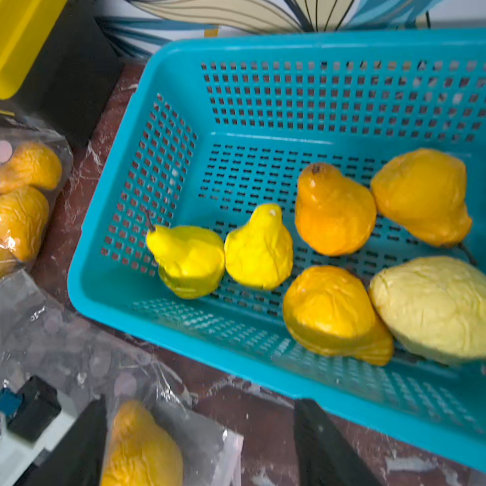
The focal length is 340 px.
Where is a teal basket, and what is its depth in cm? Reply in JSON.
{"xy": [402, 422], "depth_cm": 18.6}
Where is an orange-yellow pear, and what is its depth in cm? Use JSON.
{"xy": [140, 463], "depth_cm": 27.4}
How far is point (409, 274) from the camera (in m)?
0.246
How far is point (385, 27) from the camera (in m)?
0.352
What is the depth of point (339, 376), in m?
0.231
